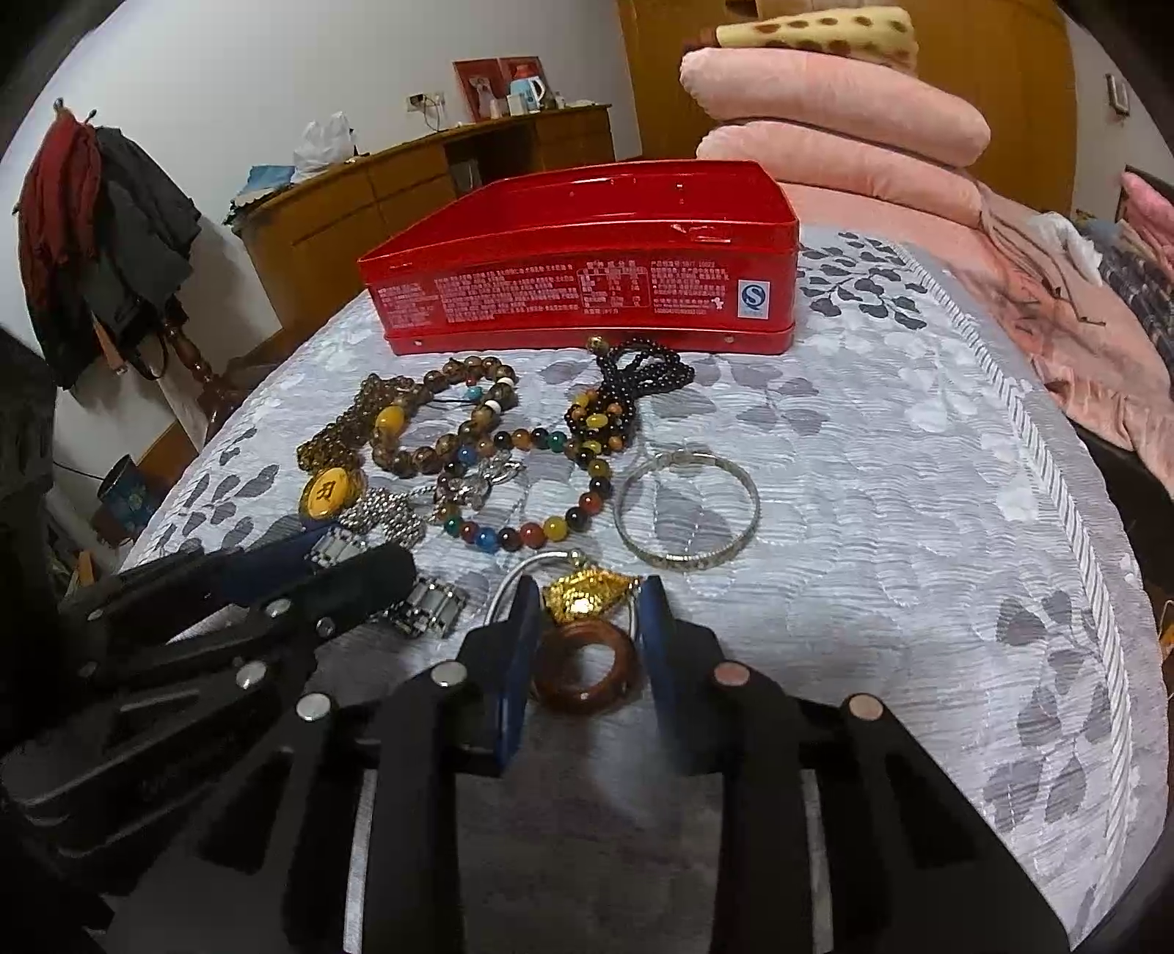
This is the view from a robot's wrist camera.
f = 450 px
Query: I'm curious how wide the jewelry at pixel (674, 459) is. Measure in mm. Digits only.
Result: 50
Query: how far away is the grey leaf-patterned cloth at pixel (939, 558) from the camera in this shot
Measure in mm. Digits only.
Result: 118
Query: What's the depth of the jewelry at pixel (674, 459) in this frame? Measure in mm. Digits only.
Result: 167
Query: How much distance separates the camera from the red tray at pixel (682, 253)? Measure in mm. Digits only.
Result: 181
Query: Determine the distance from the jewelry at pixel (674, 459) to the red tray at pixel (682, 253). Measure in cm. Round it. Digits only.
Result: 9
